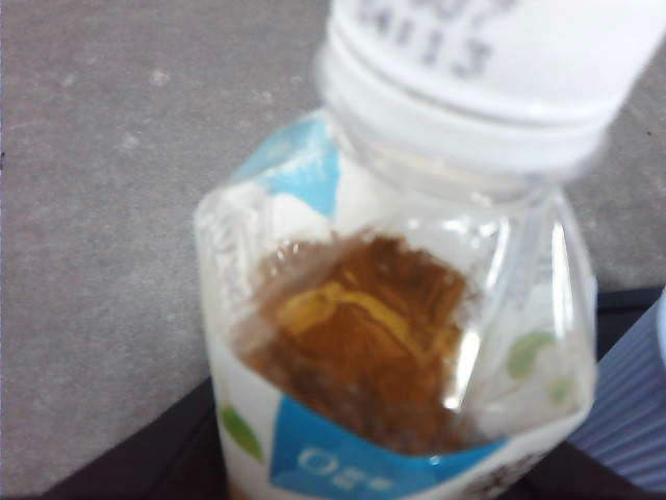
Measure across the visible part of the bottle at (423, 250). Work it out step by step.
Actual size: about 24.1 cm
Endpoints: (198, 250), (585, 250)
Size in pixels = 585 - 198 = 387 px
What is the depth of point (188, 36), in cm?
39.8
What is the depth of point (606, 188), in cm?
33.9
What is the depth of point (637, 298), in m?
0.279
